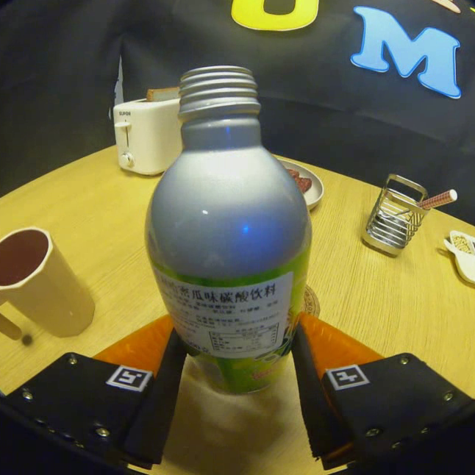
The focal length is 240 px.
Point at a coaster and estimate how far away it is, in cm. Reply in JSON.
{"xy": [311, 301], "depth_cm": 20.4}
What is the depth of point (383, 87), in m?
0.427
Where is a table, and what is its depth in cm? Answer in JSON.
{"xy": [412, 313], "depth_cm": 20.5}
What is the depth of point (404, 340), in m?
0.179
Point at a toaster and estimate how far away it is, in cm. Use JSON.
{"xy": [146, 135], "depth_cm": 41.1}
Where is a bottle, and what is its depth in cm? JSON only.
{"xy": [229, 240], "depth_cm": 6.8}
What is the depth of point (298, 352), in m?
0.101
